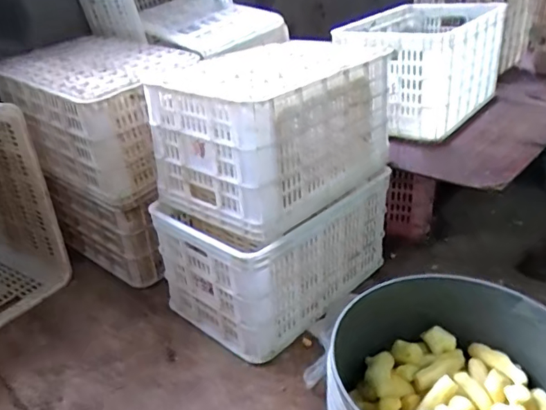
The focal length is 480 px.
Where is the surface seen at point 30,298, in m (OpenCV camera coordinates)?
(-0.659, 0.253, 1.316)

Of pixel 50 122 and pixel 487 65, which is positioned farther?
pixel 487 65

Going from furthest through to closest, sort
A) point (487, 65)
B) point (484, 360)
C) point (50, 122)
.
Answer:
1. point (487, 65)
2. point (50, 122)
3. point (484, 360)

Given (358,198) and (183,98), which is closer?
(183,98)

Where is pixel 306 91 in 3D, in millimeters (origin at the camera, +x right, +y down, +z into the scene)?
(64, -217, 928)

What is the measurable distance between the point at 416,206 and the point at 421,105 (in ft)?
0.930

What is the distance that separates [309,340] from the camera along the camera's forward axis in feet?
3.582

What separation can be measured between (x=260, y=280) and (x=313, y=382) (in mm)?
234

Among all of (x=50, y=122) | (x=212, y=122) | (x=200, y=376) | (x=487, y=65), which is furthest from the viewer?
(x=487, y=65)

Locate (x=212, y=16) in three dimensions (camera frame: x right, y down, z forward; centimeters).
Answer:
(-18.3, -57.0, 147.1)

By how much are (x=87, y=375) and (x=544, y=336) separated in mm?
893

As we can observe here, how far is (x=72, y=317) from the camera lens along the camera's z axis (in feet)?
4.151

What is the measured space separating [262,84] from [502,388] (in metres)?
0.659

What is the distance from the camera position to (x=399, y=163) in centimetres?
130.4

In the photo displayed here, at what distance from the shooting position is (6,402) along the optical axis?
997mm

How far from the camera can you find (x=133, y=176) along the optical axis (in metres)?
1.210

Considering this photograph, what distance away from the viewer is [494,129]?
4.730 feet

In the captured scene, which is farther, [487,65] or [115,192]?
[487,65]

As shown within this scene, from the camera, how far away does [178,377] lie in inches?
40.83

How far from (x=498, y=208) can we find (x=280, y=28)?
3.118 feet

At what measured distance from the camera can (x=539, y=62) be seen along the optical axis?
200.1cm

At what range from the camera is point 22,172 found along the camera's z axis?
127.7cm

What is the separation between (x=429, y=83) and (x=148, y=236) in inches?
33.32
